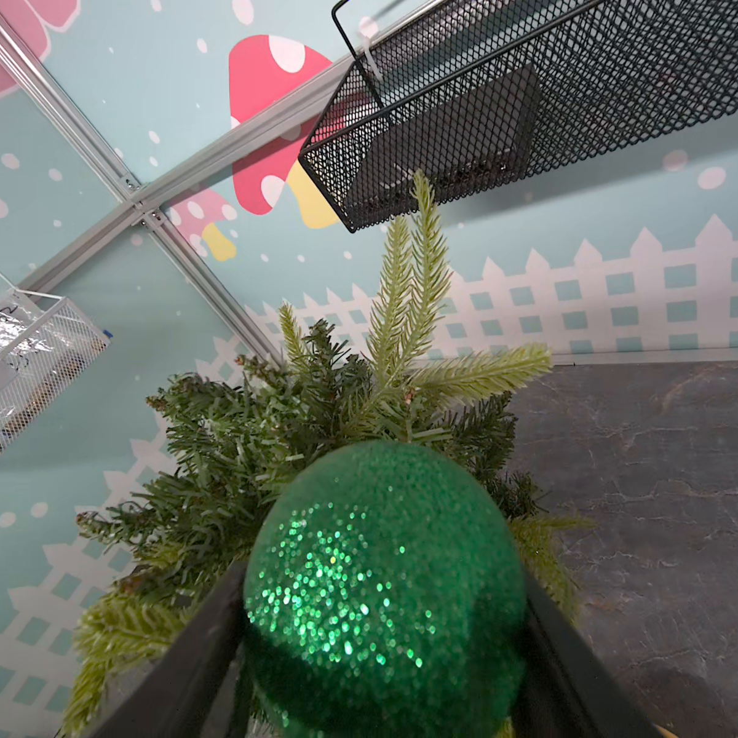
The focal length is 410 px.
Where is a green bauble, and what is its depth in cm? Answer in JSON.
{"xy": [386, 601], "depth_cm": 7.0}
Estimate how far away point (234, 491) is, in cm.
18.2
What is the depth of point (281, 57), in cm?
49.5
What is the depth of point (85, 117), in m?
0.69
